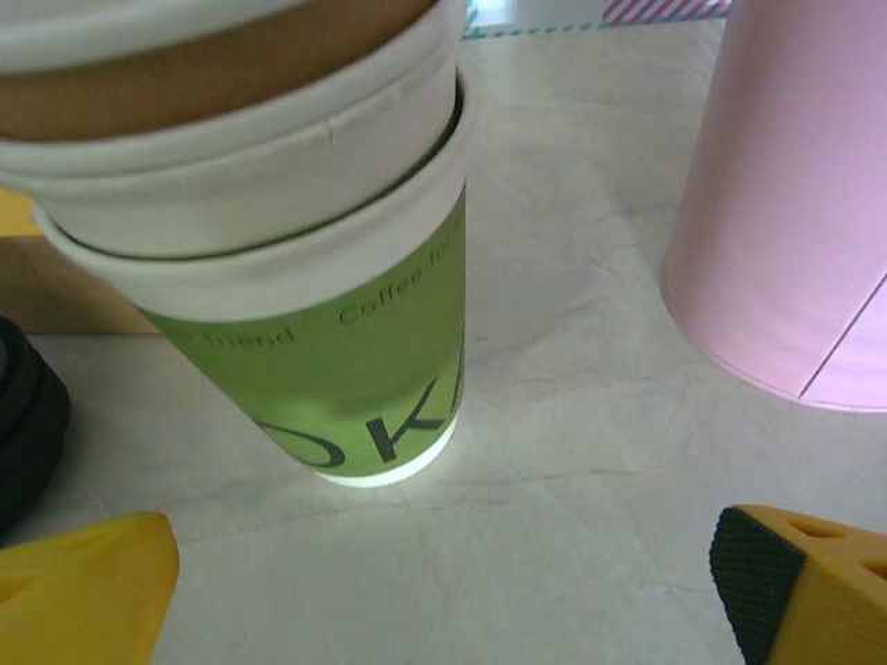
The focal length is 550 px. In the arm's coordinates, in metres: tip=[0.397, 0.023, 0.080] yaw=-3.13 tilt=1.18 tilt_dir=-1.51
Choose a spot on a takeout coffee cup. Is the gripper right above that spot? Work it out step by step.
Takeout coffee cup: pixel (348, 319)
Where the gripper would land: (473, 634)
Gap right in the image: about -0.016 m
Gap up in the image: about 0.034 m
Image right, in the arm's axes = (cos(yaw), sin(yaw)) = (cos(-3.13), sin(-3.13)) = (-1.000, -0.012)
Image up, in the arm's axes = (-sin(yaw), cos(yaw)) = (0.012, -1.000)
Move = gap right * image right + gap up * image up = -0.016 * (-1.000, -0.012) + 0.034 * (0.012, -1.000) = (0.016, -0.034) m
New position = tip + move = (0.397, 0.023) + (0.016, -0.034) = (0.413, -0.011) m
Distance to move = sqrt(0.016^2 + (-0.034)^2) = 0.038 m
Lined up (within 0.02 m)? 0.038 >= 0.02, so no
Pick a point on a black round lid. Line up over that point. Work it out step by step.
Black round lid: pixel (28, 423)
Where the gripper would land: (473, 634)
Gap right in the image: about -0.136 m
Gap up in the image: about 0.057 m
Image right, in the arm's axes = (cos(yaw), sin(yaw)) = (cos(-3.13), sin(-3.13)) = (-1.000, -0.012)
Image up, in the arm's axes = (-sin(yaw), cos(yaw)) = (0.012, -1.000)
Move = gap right * image right + gap up * image up = -0.136 * (-1.000, -0.012) + 0.057 * (0.012, -1.000) = (0.137, -0.055) m
New position = tip + move = (0.397, 0.023) + (0.137, -0.055) = (0.534, -0.032) m
Distance to move = sqrt(0.137^2 + (-0.055)^2) = 0.148 m
Lined up before moving (within 0.02 m)? 0.148 >= 0.02, so no
